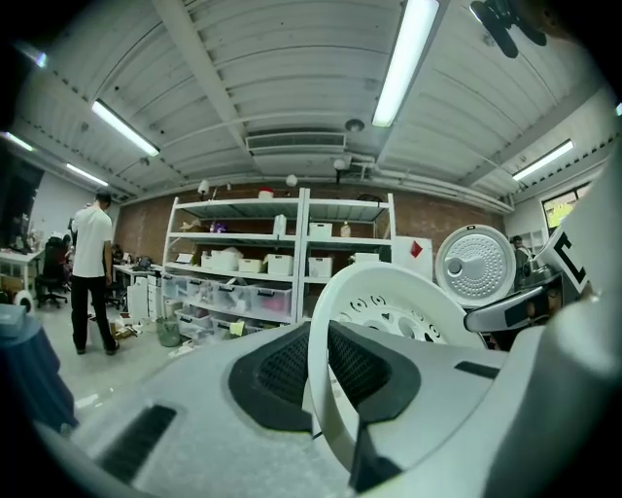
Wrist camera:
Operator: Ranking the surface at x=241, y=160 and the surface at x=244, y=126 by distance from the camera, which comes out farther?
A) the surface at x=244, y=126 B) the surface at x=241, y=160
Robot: B
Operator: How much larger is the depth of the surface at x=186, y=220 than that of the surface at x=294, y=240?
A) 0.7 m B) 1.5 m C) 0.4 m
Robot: C
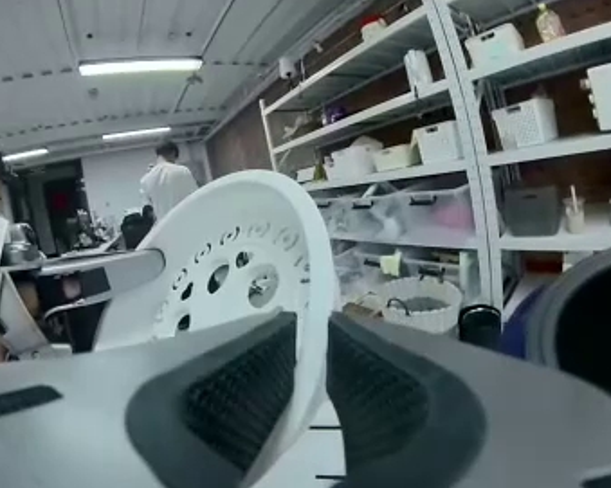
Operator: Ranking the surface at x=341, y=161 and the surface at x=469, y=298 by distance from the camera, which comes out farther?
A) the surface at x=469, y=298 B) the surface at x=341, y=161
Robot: B
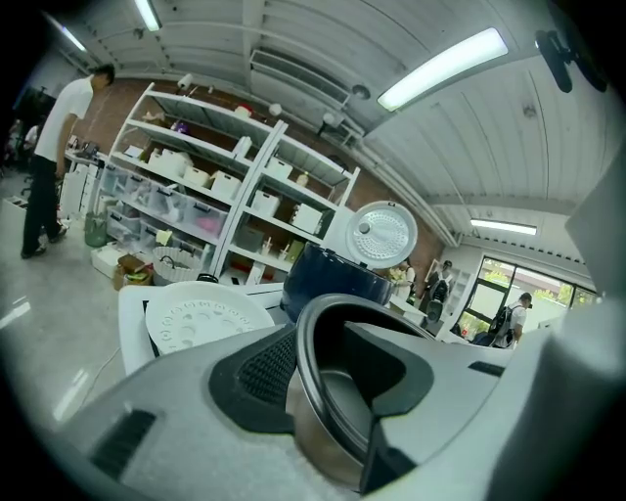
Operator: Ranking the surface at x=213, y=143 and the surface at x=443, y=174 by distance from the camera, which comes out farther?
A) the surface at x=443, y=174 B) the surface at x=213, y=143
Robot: A
